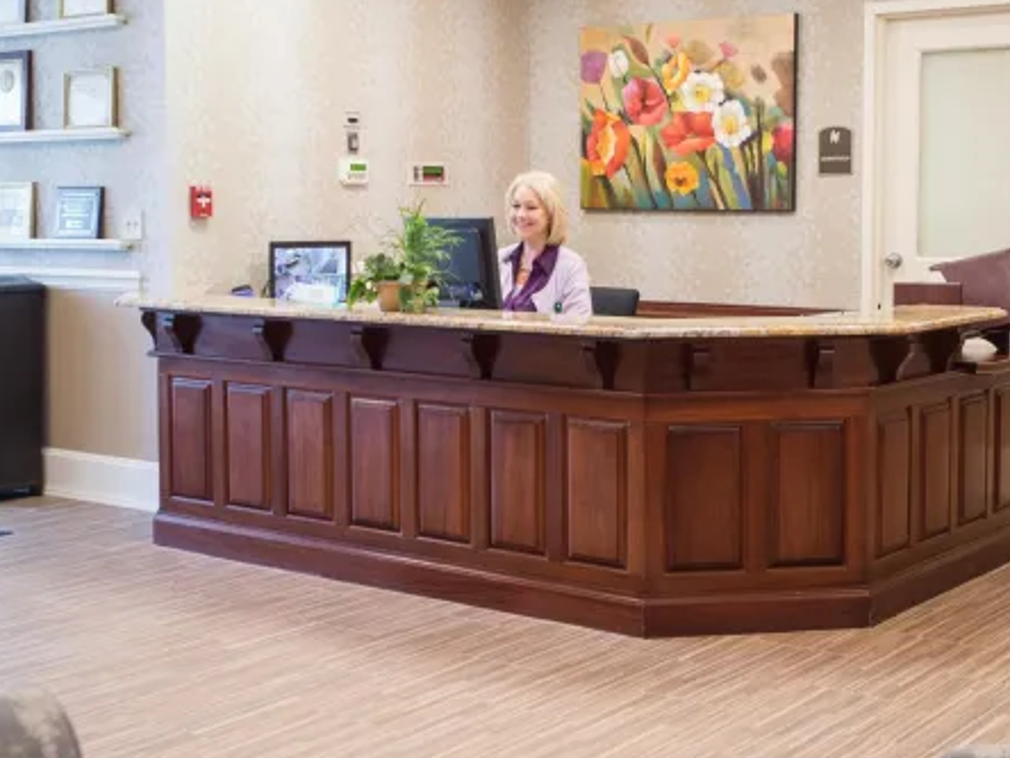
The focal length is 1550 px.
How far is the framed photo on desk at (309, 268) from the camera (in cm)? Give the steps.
Endpoints: (268, 274), (351, 274)
Real size ~ 37.7 cm
Size in the image = 351 - 268 = 83 px
Depth = focal length * real size / size in the image = 1550 * 37.7 / 83 = 704.0 cm
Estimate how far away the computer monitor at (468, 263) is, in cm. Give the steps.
Endpoints: (464, 217), (464, 308)
Real size ~ 32.9 cm
Size in the image = 308 - 217 = 91 px
Depth = focal length * real size / size in the image = 1550 * 32.9 / 91 = 560.4 cm
